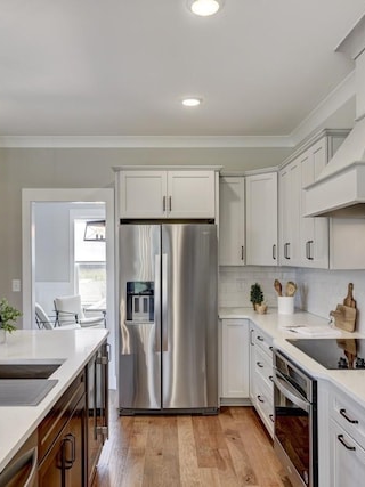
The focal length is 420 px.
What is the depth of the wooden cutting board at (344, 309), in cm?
303.1
